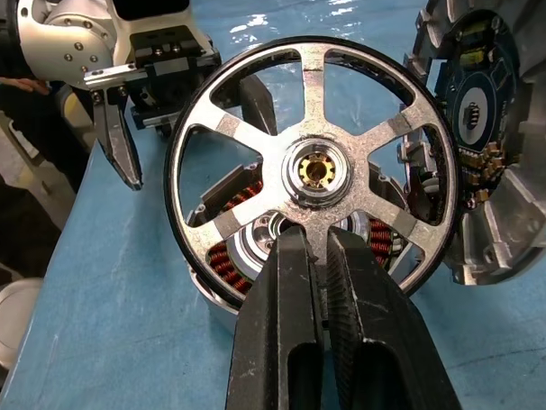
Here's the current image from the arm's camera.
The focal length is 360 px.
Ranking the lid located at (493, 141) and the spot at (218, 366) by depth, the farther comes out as the spot at (218, 366).
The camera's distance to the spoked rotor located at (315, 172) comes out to 9.6 centimeters.
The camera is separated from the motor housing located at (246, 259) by 11.9 centimeters.
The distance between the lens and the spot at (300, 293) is 6.8 centimeters.
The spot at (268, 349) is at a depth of 6.0 centimeters.
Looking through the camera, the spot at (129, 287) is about 18.7 centimeters away.
